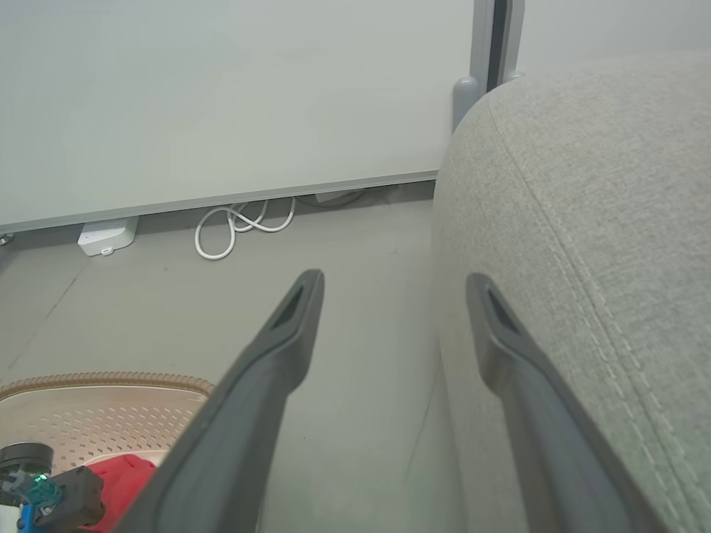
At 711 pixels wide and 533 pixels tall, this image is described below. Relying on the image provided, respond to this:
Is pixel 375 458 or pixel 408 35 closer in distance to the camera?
pixel 375 458

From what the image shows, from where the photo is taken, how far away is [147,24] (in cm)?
50.5

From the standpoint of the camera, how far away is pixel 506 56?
1.729 feet

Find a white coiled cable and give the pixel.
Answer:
(238,226)

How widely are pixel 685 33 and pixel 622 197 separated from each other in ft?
2.03

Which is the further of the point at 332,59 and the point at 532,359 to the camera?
the point at 332,59

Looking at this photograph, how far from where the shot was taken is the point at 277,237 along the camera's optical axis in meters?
0.72

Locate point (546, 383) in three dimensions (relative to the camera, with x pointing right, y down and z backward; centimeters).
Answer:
(3.6, 2.3, -6.5)

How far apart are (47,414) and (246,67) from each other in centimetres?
49.5

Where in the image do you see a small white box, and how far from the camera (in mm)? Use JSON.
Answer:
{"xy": [105, 237], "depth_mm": 759}

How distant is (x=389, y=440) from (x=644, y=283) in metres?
0.38

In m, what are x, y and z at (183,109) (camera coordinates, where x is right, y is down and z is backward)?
(-0.269, -0.247, -0.590)

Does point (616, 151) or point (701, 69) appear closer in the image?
point (616, 151)

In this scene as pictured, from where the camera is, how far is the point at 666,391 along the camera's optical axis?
0.10m

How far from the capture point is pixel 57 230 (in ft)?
2.81

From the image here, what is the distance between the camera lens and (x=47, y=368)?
0.59 meters

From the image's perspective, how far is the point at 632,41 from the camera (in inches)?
19.58

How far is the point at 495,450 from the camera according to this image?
17.9 cm

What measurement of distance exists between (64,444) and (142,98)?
0.48 meters
